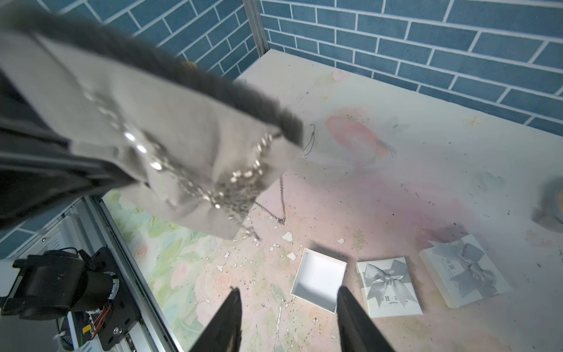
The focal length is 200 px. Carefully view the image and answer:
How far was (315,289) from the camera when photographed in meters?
0.335

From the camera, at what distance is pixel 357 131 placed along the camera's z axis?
477 mm

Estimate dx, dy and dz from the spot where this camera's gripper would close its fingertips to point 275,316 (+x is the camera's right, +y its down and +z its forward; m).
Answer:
(-0.015, 0.156, 0.233)

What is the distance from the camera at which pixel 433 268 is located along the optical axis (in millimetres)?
297

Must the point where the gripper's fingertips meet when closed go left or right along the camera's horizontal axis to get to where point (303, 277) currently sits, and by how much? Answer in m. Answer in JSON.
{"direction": "right", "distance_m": 0.034}

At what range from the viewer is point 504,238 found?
0.318 meters

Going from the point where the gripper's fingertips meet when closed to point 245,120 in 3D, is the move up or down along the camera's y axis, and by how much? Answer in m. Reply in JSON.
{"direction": "up", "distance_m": 0.068}

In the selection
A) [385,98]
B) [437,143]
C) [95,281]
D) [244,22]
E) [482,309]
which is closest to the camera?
[482,309]

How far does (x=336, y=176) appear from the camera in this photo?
1.409ft

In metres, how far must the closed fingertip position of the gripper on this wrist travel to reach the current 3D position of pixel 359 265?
0.270

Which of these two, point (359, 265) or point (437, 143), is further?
point (437, 143)

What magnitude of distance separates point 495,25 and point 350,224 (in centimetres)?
42.2

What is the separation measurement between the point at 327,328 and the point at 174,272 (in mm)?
307

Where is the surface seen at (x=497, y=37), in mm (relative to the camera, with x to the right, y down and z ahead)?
(391, -248, 363)

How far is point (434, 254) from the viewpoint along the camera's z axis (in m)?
0.297

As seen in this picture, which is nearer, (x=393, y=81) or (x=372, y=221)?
(x=372, y=221)

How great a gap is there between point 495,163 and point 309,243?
0.383 metres

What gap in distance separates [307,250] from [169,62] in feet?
1.155

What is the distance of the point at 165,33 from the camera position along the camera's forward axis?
535mm

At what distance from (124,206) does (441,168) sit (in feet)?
2.420

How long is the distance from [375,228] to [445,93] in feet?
1.233

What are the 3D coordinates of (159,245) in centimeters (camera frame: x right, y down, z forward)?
(-27.6, 13.0, 43.6)

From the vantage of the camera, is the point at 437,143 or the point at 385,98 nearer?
the point at 437,143

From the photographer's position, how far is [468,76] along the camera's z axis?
1.405ft

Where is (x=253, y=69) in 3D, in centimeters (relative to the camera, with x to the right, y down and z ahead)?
(-10.9, -37.3, 70.0)

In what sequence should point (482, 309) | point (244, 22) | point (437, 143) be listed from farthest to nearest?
point (244, 22) → point (437, 143) → point (482, 309)

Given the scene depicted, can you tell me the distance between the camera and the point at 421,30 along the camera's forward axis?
0.430 meters
